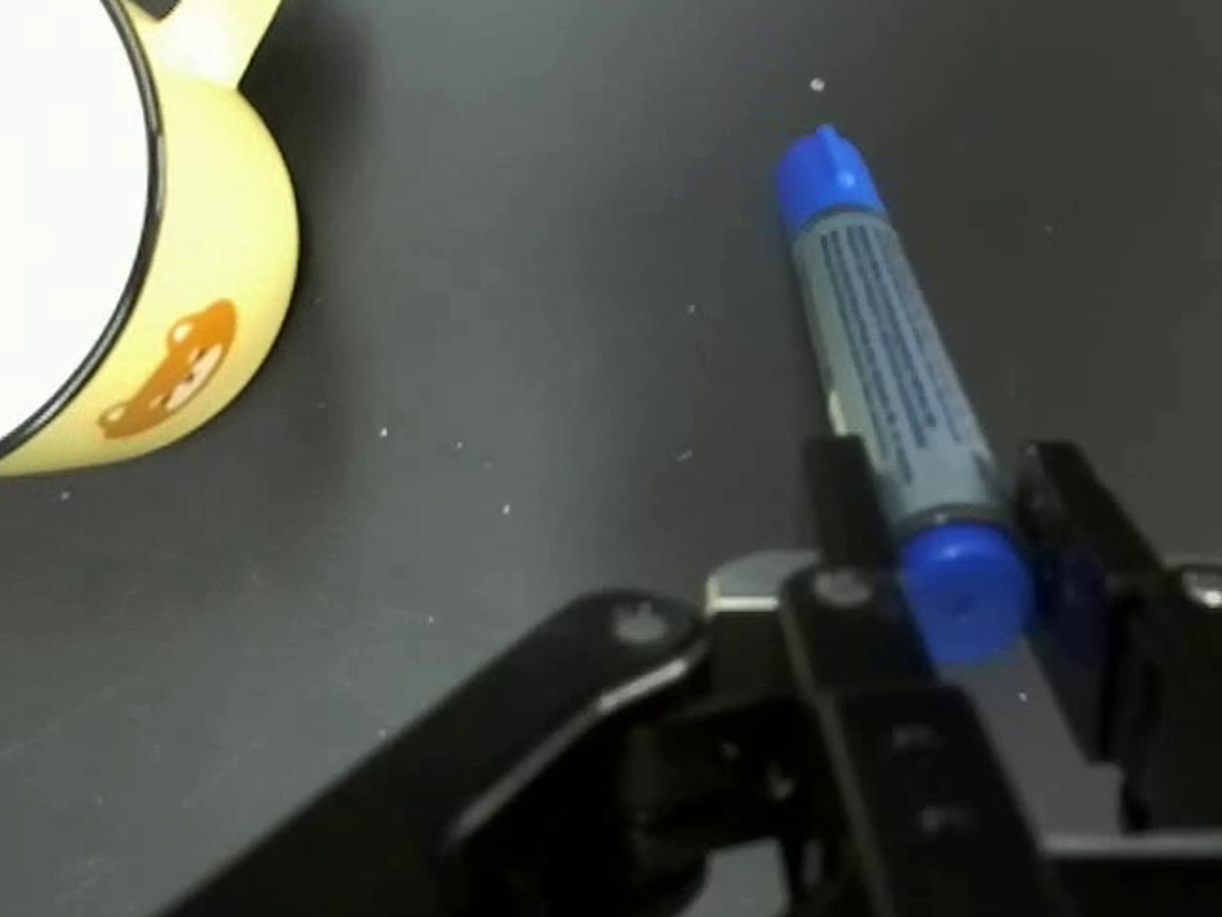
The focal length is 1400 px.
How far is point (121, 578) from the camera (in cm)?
27.7
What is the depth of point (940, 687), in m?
0.10
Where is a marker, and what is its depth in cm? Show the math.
Location: (893, 387)
Edge pixels: (832, 422), (953, 371)
Size in pixels = √((953 − 832)² + (422 − 371)²) = 131 px
True size ≈ 1.8 cm
Depth = focal length × true size ÷ size in pixels = 1400 × 1.8 ÷ 131 = 19.2 cm
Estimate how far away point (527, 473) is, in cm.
27.7
